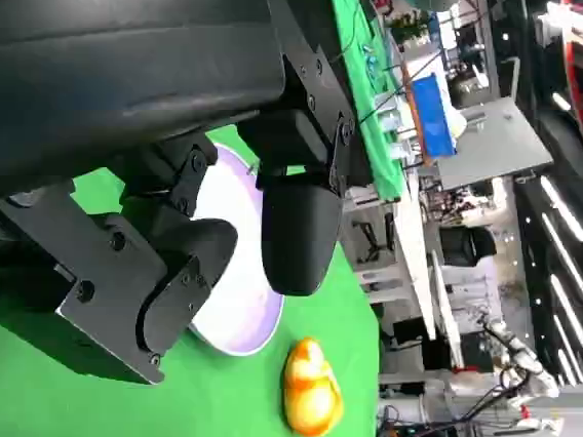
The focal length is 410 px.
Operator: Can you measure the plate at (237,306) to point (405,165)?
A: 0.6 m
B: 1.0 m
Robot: B
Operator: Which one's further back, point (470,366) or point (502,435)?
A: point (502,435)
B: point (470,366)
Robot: B
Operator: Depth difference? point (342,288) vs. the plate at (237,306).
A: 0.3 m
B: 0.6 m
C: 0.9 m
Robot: A
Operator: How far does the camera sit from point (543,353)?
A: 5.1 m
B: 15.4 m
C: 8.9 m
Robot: A
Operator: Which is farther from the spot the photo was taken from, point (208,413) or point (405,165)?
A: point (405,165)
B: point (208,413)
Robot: A
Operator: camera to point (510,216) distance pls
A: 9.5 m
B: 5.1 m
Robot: B
